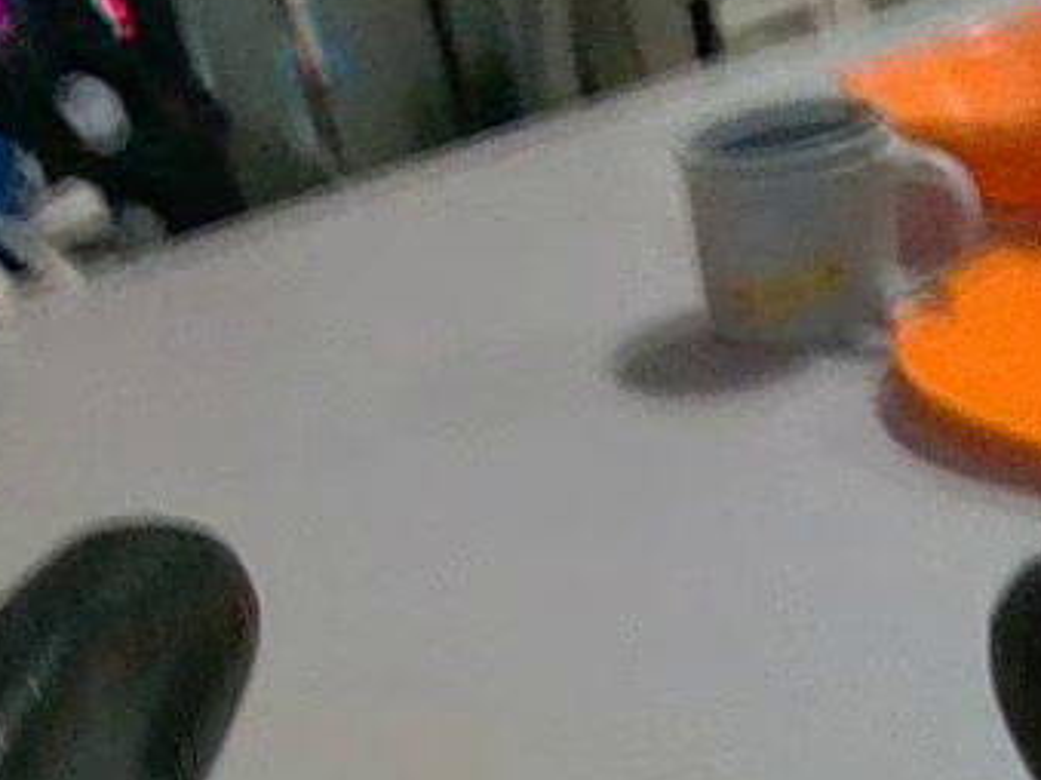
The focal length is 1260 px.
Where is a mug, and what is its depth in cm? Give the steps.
Position in the image: (815, 207)
Edges: (700, 244), (978, 195)
Apparent size = √((978 - 700)² + (244 - 195)²) = 282 px
Physical size ≈ 9.9 cm
Distance from the camera = focal length × physical size / apparent size = 1260 × 9.9 / 282 = 44.2 cm
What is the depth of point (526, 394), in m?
0.487
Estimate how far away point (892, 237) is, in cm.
46.3
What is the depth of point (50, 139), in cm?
96.4
